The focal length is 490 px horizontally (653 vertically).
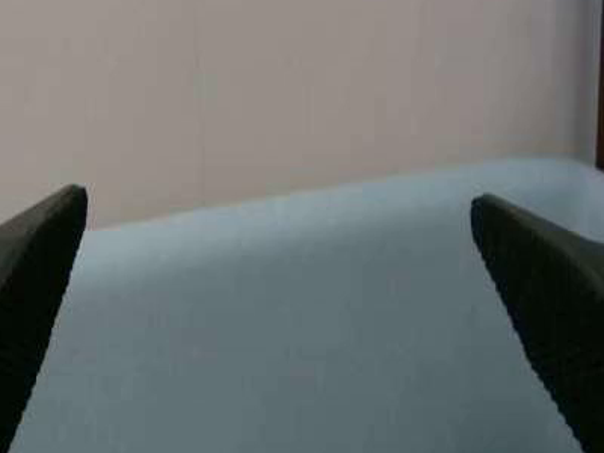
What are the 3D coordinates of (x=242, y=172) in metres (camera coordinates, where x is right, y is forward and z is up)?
(-0.087, 0.697, 0.057)

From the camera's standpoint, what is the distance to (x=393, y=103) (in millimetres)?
810

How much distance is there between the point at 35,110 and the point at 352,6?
0.468 m

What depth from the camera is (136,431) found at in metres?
0.523

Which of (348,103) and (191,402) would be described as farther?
(348,103)

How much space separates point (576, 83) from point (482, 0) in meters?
0.256

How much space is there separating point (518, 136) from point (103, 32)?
74.2 cm

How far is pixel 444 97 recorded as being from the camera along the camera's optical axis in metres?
0.860

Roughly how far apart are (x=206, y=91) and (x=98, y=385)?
1.041ft

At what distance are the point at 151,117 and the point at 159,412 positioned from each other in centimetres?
28.1

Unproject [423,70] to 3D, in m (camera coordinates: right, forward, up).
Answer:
(0.197, 0.833, 0.193)

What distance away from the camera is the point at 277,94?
0.709 m

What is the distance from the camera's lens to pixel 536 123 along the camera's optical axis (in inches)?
38.09

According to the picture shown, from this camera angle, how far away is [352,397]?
0.657 m

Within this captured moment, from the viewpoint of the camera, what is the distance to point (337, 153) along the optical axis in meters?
0.771

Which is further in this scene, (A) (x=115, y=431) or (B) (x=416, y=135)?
(B) (x=416, y=135)

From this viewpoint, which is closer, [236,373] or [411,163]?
[236,373]

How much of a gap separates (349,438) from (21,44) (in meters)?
0.548

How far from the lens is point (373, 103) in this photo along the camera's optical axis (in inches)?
31.21

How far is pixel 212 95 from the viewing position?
0.661 metres

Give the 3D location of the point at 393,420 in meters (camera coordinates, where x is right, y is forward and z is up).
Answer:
(0.121, 0.688, -0.196)
